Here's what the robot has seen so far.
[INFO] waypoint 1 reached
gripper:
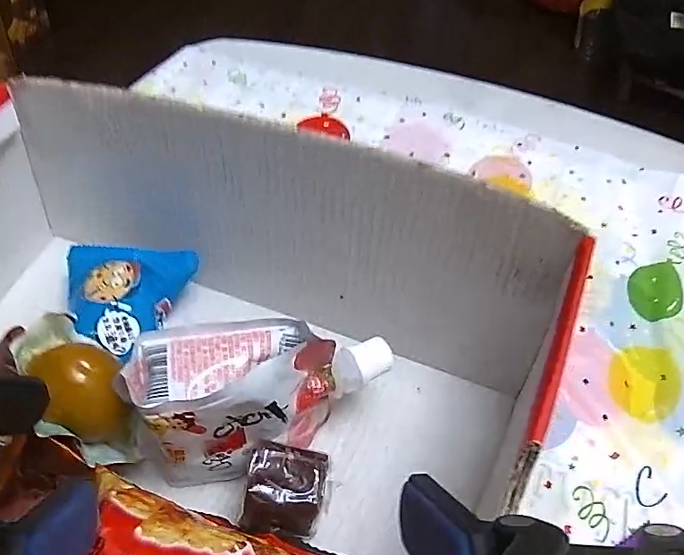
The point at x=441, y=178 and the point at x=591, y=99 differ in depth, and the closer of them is the point at x=441, y=178.
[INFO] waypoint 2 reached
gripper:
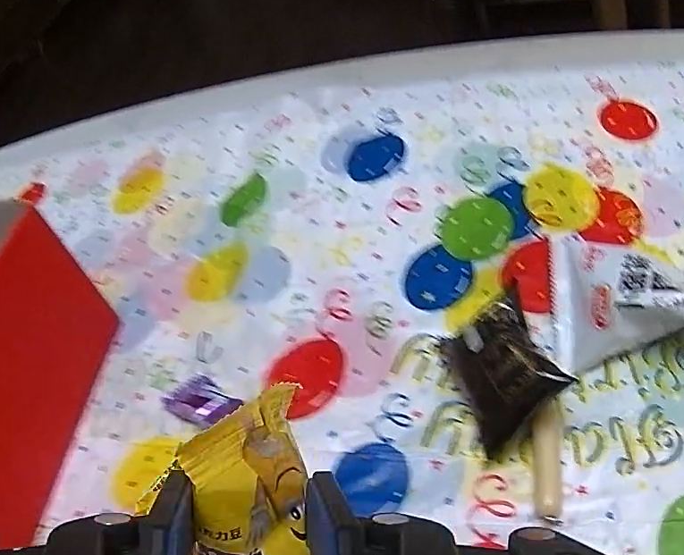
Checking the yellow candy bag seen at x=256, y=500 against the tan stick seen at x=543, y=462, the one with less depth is the yellow candy bag.
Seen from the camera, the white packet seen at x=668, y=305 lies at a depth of twenty-seven centimetres.
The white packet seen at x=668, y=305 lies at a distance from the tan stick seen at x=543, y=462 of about nine centimetres.
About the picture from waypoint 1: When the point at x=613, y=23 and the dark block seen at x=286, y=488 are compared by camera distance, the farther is the point at x=613, y=23.
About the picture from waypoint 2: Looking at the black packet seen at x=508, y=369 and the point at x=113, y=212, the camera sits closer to the black packet seen at x=508, y=369.
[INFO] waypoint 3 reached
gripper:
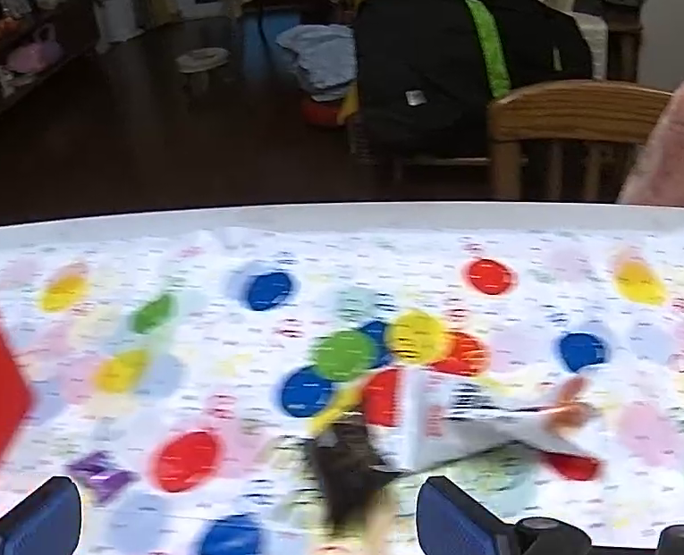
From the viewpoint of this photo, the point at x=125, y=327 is fifty centimetres away.
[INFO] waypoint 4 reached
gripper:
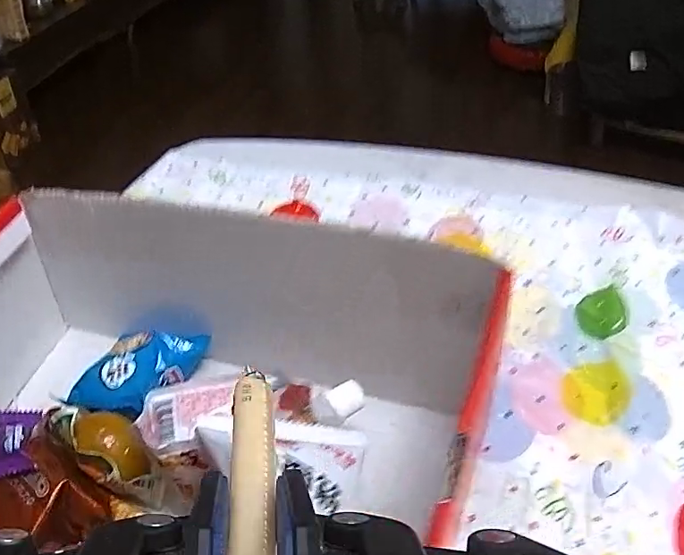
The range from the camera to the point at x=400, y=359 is thirty-four centimetres.
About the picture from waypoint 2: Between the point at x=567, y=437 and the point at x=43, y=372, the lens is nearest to the point at x=567, y=437.
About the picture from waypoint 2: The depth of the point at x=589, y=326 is twenty-nine centimetres.
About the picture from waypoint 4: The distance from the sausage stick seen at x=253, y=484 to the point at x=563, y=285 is thirty-five centimetres.
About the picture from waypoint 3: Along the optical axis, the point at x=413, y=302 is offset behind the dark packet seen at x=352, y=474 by sixteen centimetres.
